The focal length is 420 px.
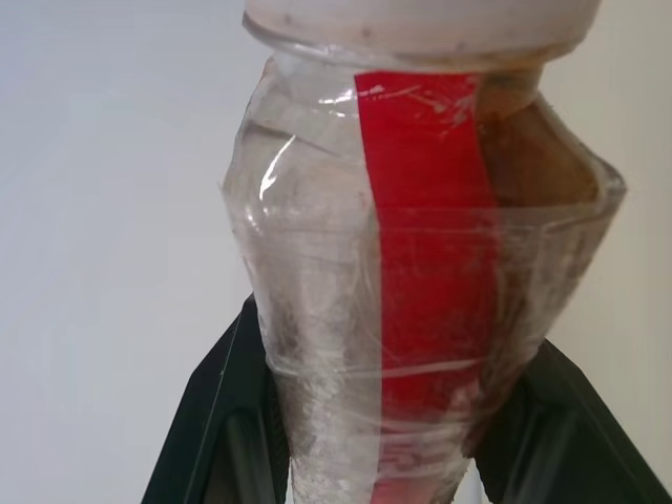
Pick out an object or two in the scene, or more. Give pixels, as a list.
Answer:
- plain red label strip (431, 243)
- bottle (420, 282)

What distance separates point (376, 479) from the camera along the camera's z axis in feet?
0.233

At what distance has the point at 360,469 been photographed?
2.76 inches

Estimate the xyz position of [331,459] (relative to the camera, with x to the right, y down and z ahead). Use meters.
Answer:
(-0.001, 0.035, 0.070)

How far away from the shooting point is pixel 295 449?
0.236 feet

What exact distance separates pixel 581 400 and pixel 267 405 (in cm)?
5.0

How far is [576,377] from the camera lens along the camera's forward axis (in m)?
0.071

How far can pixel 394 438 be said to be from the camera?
66 millimetres

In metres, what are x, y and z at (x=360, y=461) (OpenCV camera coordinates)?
(0.004, 0.034, 0.069)

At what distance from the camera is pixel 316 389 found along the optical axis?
6.4cm

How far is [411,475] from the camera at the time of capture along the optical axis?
0.231 feet

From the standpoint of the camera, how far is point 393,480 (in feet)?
0.233
